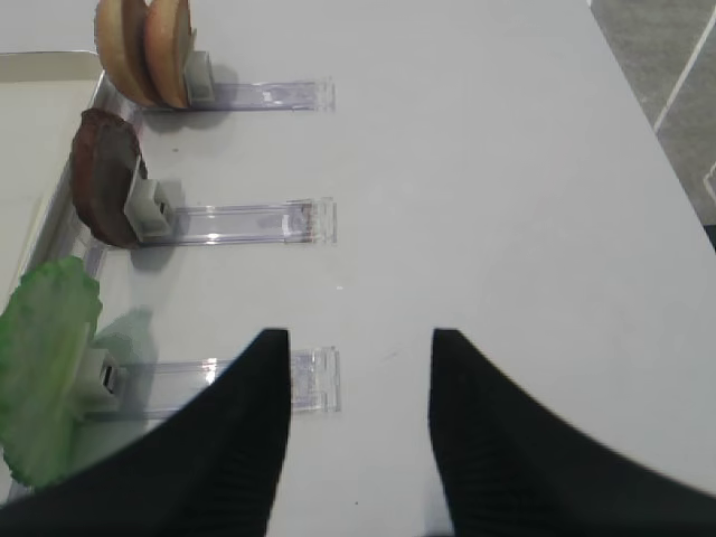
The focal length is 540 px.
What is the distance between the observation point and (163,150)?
0.455 m

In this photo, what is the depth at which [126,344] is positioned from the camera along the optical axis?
35.0 centimetres

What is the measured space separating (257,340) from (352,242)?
0.290 m

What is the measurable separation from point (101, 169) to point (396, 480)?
0.821 ft

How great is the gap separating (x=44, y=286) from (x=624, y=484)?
277mm

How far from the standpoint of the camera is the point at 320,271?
382 mm

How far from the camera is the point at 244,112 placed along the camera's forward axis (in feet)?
1.580

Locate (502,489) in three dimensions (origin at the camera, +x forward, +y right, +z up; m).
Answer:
(0.070, 0.018, -0.030)

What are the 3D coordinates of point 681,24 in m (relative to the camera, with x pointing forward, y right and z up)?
(2.061, 1.202, 0.851)

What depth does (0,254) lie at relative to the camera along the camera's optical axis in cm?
38.9

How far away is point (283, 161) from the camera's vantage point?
44.6 centimetres

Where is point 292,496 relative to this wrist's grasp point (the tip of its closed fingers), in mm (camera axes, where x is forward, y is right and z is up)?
(174, -37, -107)

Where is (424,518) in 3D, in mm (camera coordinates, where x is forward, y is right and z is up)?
(289, 33, -141)

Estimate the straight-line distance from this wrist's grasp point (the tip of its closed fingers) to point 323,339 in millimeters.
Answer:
232

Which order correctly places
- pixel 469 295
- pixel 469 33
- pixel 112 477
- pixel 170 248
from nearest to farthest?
pixel 112 477 → pixel 469 295 → pixel 170 248 → pixel 469 33

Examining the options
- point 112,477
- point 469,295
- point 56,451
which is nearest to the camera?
point 112,477

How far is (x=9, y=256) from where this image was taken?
0.387 meters

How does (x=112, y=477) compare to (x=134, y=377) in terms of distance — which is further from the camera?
(x=134, y=377)

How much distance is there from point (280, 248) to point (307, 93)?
0.574 ft

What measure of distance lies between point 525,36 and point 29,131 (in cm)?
46.4

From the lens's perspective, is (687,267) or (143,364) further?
(687,267)

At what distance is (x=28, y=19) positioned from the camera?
0.563 metres

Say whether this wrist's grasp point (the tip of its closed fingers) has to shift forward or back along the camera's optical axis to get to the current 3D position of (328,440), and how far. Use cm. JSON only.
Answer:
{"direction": "forward", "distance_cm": 19.1}

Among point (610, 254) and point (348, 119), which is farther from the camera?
point (348, 119)

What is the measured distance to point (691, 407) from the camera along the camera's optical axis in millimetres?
325

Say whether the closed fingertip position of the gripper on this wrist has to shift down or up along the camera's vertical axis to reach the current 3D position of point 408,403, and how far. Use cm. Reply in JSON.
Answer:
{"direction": "down", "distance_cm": 6.6}

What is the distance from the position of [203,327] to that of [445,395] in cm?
28.0
